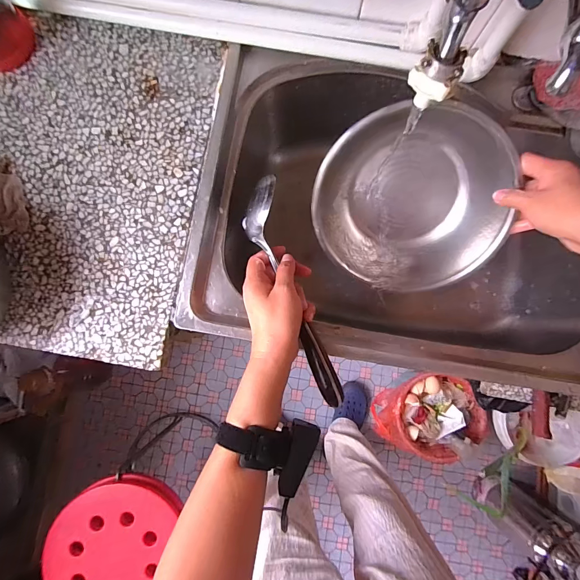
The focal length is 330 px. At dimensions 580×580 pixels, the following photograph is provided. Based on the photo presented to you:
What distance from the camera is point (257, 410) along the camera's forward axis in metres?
0.314

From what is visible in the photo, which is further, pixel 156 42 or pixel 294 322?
pixel 156 42

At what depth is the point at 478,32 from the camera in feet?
1.336

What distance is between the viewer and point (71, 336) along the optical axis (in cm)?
41.5

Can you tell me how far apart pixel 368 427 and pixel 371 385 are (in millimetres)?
143

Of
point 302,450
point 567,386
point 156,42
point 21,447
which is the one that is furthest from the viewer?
point 21,447

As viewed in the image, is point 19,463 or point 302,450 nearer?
point 302,450

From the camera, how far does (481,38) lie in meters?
0.409

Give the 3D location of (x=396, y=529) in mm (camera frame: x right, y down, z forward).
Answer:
(209, 468, 637)

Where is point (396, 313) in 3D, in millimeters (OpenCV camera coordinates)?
(200, 44, 614)

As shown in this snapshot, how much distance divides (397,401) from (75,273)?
0.872m

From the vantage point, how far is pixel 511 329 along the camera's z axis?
0.537 metres

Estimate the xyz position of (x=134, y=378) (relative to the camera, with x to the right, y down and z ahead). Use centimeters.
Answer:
(-56.6, 32.1, 118.8)

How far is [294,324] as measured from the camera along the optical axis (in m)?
0.350

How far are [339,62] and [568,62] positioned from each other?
0.277 m

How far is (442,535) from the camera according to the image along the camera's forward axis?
1122mm

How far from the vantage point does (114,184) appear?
1.402 ft

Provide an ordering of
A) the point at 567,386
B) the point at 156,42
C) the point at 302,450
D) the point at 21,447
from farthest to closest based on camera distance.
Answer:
the point at 21,447, the point at 156,42, the point at 567,386, the point at 302,450

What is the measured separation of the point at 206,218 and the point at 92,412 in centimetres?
107.9

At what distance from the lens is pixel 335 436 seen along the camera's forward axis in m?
1.056

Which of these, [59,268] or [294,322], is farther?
[59,268]

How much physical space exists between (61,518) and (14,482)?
1.603 ft

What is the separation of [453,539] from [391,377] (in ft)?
1.886
